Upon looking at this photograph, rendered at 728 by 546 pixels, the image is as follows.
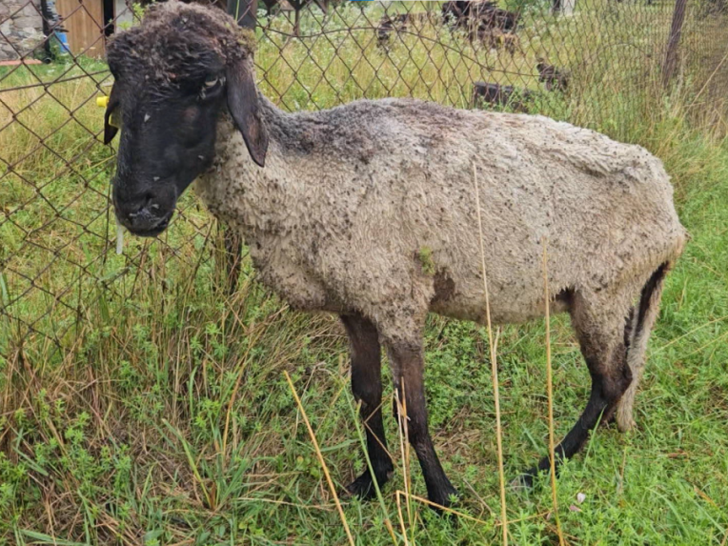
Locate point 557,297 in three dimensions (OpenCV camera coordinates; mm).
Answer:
(822, 105, 2855)

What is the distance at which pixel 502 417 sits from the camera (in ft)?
11.0

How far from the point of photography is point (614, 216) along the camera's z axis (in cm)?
274

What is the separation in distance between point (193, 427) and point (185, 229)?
3.80ft

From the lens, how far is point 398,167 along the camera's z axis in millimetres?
2468

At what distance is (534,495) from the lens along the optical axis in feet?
8.97

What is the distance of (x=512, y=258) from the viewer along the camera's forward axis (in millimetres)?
2607

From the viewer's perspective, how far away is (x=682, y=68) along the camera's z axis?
6136 millimetres

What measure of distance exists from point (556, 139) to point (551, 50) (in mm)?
3523

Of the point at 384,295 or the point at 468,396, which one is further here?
the point at 468,396

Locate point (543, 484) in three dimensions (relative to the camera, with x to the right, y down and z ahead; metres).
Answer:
(0.71, 0.84, 2.67)

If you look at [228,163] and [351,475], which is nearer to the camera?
[228,163]

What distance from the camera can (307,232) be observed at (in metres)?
2.39

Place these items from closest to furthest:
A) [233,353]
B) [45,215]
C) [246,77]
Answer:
[246,77] → [233,353] → [45,215]

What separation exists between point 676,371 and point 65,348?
9.50 ft

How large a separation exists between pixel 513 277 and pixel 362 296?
0.62m

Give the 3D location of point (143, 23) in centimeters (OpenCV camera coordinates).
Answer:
(-64, -73, 204)

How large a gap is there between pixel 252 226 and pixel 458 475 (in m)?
1.39

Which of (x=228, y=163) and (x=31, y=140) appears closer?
(x=228, y=163)

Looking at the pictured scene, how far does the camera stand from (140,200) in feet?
6.49

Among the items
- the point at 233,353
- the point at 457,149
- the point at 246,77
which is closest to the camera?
the point at 246,77

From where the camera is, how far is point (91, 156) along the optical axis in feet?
16.9

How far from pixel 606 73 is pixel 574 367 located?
9.82ft
